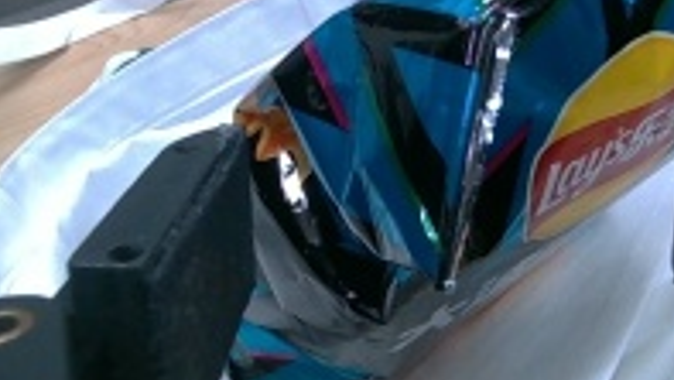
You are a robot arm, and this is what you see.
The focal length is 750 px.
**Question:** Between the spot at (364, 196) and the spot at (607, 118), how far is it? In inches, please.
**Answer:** Looks like 2.2 inches.

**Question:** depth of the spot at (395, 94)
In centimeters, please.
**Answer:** 14.8 centimeters from the camera.

